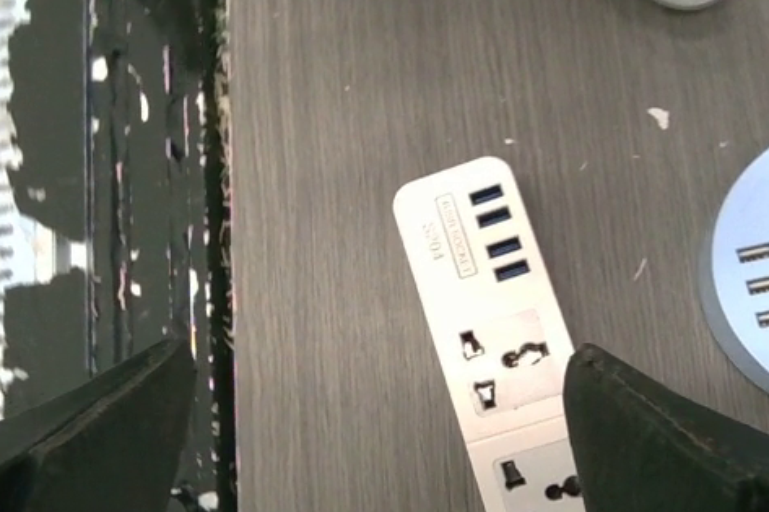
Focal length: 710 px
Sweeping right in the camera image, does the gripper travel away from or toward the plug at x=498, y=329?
Toward.
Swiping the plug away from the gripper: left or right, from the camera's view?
Right.
